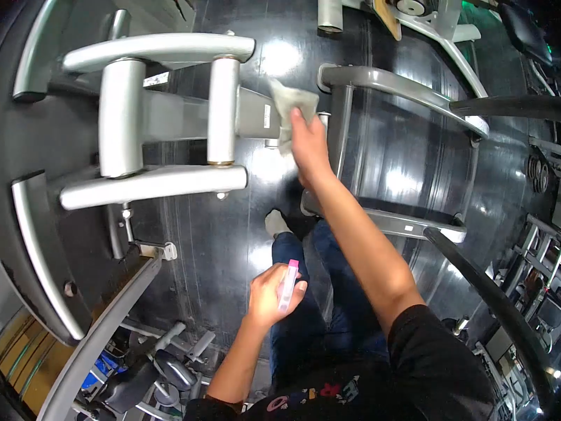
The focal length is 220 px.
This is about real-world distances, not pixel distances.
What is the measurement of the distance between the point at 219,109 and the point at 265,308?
0.314m

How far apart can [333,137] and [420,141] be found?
0.548 meters

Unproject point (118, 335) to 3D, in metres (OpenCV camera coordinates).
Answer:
(-1.823, 1.396, 1.604)

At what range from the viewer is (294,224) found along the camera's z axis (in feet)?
3.660

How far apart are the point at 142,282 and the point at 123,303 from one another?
17.8cm

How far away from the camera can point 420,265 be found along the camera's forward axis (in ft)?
3.909

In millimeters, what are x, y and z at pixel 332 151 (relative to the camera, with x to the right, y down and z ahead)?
(220, -246, 866)

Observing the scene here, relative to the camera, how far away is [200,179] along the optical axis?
255mm

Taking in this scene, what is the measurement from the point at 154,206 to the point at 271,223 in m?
0.663

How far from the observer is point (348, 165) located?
3.271 feet

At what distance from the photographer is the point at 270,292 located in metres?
0.338

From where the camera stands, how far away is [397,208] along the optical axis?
106.3cm

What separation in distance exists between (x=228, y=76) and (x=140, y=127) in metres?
0.127

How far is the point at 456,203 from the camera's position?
102.1 centimetres

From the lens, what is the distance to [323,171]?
0.971 feet

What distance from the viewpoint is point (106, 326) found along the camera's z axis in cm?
51.6

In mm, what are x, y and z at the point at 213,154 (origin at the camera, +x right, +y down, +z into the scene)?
(-86, -74, 265)

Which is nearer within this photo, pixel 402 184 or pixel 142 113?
pixel 142 113

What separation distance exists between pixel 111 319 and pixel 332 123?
1.213m
